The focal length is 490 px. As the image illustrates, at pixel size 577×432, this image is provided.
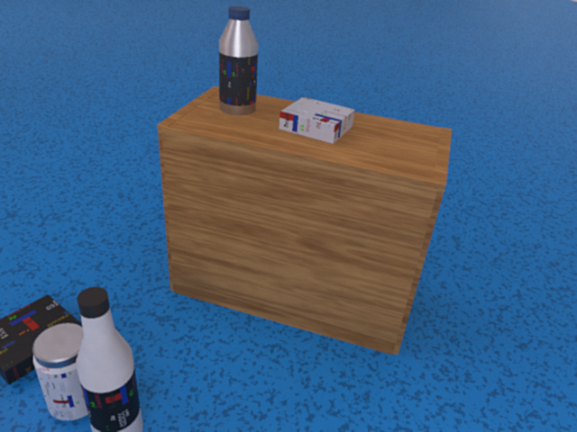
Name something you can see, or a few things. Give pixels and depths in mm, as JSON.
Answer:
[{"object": "bottle", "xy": [238, 64], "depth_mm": 700}, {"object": "jar", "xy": [60, 370], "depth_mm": 588}, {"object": "box", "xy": [24, 334], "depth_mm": 718}]

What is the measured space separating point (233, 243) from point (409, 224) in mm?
268

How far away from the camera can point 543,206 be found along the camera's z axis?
3.939ft

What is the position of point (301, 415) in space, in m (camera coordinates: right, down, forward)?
(0.018, 0.272, 0.672)

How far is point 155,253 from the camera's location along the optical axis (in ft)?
3.094

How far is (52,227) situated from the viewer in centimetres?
98.9

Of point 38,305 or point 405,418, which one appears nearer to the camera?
point 405,418

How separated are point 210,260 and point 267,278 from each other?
0.318ft

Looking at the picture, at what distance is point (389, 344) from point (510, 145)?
0.992m

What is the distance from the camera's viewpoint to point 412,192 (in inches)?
24.46

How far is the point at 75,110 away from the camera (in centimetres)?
149.0

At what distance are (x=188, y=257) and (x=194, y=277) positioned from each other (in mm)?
40

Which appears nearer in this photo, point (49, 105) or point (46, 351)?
point (46, 351)

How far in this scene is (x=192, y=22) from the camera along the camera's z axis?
2539 mm

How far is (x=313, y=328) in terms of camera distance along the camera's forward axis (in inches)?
31.35

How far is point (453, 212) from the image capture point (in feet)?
3.759

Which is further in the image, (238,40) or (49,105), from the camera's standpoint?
(49,105)

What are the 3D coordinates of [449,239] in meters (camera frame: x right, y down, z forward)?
(0.343, 0.051, 1.052)
